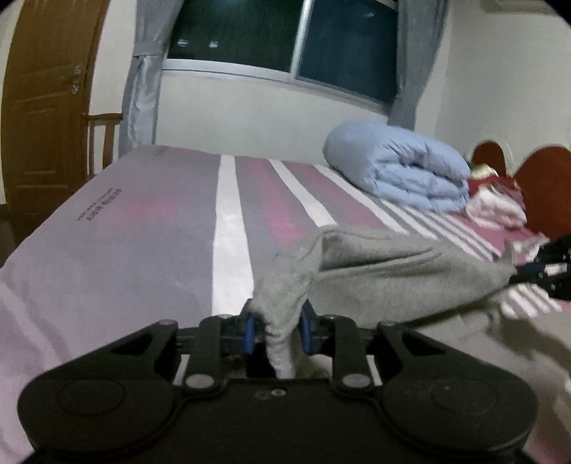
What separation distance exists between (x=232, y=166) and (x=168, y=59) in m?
0.975

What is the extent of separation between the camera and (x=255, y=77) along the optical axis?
137.6 centimetres

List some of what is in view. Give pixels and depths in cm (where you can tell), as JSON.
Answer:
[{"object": "curtained window", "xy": [285, 39]}, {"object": "rolled light-blue duvet", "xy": [403, 167], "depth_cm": 84.7}, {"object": "bed sheet", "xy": [150, 228], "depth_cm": 40.9}]

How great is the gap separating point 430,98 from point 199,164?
1.904 meters

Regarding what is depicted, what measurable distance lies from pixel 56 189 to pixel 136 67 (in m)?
0.929

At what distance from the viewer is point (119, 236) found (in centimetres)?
36.7

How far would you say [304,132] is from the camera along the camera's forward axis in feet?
5.185

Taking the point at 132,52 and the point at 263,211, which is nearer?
the point at 263,211

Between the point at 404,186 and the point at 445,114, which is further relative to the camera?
the point at 445,114

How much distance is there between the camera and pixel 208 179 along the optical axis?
71.3cm

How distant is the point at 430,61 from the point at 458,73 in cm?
28.2

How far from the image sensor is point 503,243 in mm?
791

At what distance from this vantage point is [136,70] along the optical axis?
1.040 m

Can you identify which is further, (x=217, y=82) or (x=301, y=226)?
(x=217, y=82)

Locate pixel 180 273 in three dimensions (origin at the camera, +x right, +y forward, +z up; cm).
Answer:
(-13.1, 33.2, -4.1)

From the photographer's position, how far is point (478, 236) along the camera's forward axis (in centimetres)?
77.0

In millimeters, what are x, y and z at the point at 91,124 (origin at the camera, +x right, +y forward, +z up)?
(-1119, 1156, 700)

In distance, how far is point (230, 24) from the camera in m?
1.196
